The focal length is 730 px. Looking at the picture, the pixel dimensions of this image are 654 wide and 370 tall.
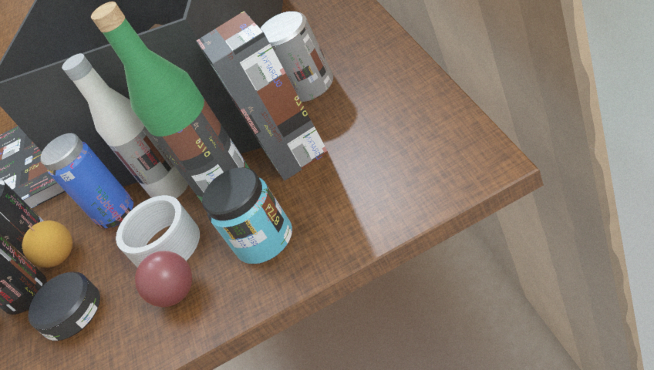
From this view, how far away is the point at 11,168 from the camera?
1.196 meters

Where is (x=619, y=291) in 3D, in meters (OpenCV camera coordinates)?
(0.392, 0.143, 0.979)

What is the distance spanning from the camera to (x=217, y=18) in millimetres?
968

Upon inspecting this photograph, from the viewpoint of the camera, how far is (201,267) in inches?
35.41

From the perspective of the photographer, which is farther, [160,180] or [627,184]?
[627,184]

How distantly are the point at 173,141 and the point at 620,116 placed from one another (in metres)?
1.428

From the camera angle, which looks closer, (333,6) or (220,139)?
(220,139)

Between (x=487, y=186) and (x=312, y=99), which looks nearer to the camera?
(x=487, y=186)

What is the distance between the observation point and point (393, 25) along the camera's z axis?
1097 mm

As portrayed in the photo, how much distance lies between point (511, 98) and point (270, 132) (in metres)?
0.323

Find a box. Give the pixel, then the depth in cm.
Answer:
[263,94], 86.6 cm

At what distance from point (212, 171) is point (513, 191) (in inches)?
14.00

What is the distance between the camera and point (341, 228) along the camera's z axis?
85.4cm

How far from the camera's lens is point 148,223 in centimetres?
96.3

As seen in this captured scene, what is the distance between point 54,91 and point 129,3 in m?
0.411

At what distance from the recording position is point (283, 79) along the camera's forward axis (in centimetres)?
86.6

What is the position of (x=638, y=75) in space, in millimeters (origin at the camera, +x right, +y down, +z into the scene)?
(847, -298, 1987)

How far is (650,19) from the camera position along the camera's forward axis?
2.117 metres
